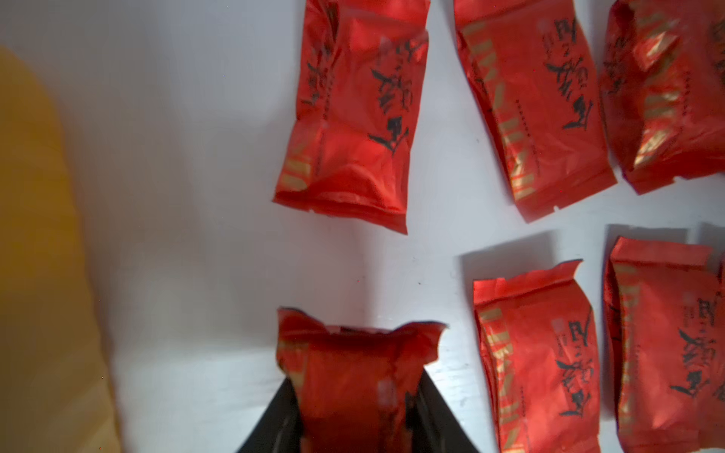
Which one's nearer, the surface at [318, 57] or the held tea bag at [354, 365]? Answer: the held tea bag at [354, 365]
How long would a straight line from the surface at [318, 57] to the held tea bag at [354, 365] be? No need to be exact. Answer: 112 millimeters
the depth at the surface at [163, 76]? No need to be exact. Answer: 111 millimeters
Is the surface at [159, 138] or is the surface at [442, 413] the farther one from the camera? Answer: the surface at [159, 138]
